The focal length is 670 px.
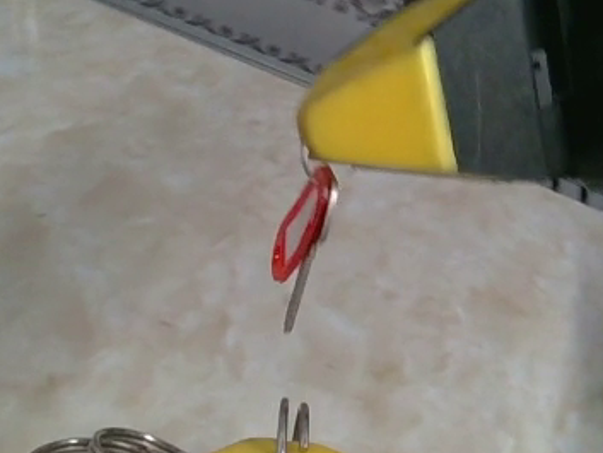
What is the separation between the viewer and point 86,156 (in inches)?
20.97

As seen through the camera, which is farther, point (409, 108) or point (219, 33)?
point (219, 33)

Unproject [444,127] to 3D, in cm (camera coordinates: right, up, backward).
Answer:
(3.7, 2.5, -17.5)

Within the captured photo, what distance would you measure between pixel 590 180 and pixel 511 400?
0.983ft

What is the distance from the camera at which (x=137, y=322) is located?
1.442 feet

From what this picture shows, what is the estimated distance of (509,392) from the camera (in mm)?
469

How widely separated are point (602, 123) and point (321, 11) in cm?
55.5

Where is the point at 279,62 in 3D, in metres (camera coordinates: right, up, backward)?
(-0.025, 0.180, -0.741)

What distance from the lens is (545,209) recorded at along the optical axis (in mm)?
616

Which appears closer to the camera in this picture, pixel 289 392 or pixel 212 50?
pixel 289 392

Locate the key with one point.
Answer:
(303, 226)

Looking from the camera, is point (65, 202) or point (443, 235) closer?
point (65, 202)

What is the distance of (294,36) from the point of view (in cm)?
74.0

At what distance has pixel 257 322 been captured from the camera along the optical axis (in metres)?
0.462

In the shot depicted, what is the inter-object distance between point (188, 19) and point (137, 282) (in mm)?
418

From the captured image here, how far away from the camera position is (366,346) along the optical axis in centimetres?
46.9

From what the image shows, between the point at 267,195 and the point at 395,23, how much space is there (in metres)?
0.348

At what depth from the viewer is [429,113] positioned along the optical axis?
173mm
